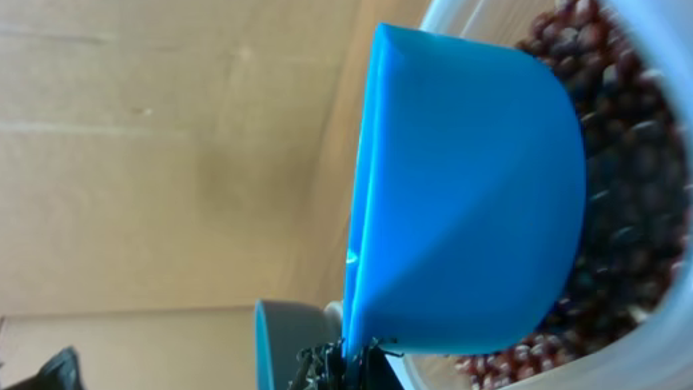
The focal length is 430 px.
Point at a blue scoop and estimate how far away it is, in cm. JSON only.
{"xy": [470, 188], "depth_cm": 8.7}
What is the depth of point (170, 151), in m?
0.589
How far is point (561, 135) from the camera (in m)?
0.093
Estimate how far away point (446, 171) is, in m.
0.087
